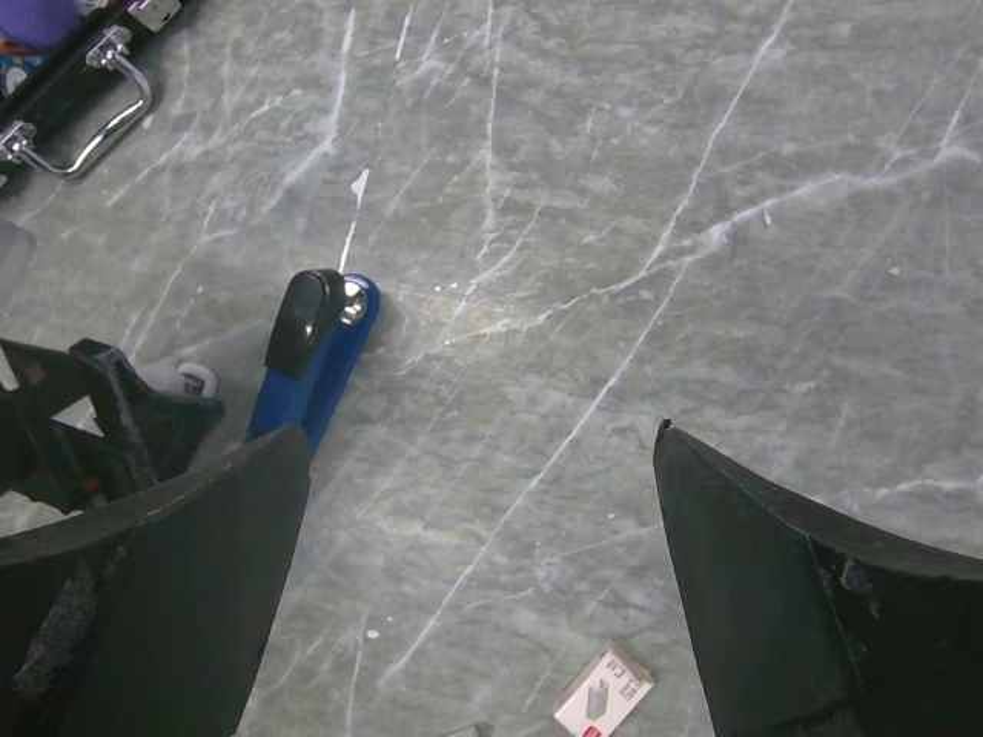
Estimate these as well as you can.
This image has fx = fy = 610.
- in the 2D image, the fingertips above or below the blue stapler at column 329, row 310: below
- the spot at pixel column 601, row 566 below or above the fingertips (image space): below
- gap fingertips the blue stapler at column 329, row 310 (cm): 22.6
